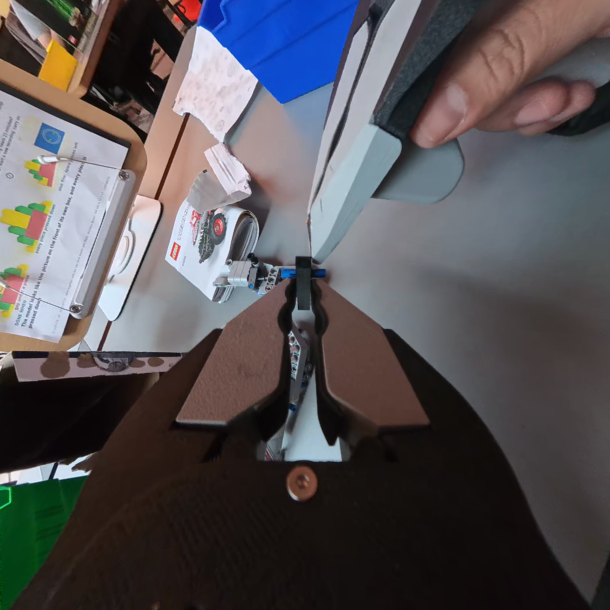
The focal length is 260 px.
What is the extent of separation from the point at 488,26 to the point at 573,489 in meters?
0.185

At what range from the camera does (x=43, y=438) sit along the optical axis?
26.8 cm

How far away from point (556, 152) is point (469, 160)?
4.3 centimetres

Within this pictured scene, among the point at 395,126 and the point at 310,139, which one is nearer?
the point at 395,126

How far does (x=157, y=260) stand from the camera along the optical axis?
405 millimetres

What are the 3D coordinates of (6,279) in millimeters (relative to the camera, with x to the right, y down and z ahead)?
(-373, -32, 320)

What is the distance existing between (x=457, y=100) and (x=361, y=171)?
1.40 inches

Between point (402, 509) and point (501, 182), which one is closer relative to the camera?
point (402, 509)

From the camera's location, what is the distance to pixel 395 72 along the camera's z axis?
0.247 feet

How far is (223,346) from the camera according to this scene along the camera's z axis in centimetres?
8.7

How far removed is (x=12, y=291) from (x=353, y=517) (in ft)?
1.547

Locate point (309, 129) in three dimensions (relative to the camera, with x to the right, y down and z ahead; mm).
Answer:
(5, -184, 268)

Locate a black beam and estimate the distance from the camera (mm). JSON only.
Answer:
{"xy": [303, 284], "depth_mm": 133}

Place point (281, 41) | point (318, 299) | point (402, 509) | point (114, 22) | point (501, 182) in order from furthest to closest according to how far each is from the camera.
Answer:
1. point (114, 22)
2. point (281, 41)
3. point (501, 182)
4. point (318, 299)
5. point (402, 509)

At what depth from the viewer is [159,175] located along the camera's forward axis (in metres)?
0.477

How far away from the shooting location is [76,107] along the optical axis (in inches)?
13.27

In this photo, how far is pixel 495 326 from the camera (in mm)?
145

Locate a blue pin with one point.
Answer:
(318, 272)

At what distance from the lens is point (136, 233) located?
465 millimetres
